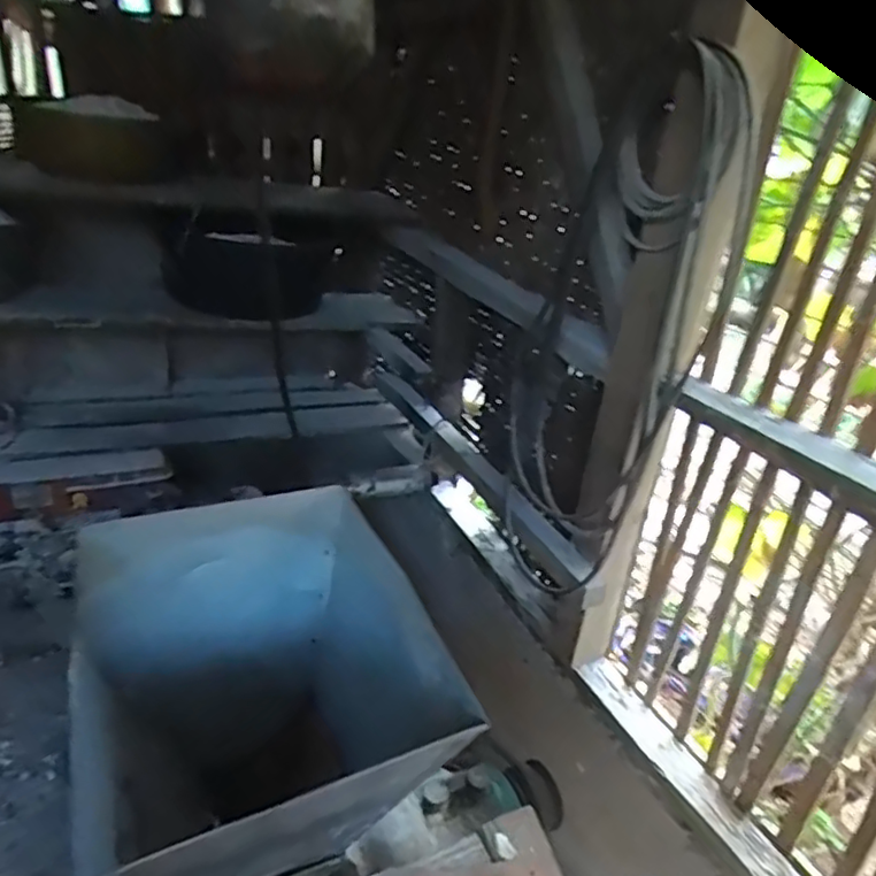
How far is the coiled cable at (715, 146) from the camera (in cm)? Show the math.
Endpoints: (676, 48), (676, 219)
Actual span ≈ 23.5 cm
Span in pixels = 219 − 48 = 171 px
Focal length ≈ 680 px
Distance from the camera = focal length × actual span ÷ span in pixels = 680 × 23.5 ÷ 171 = 93.5 cm
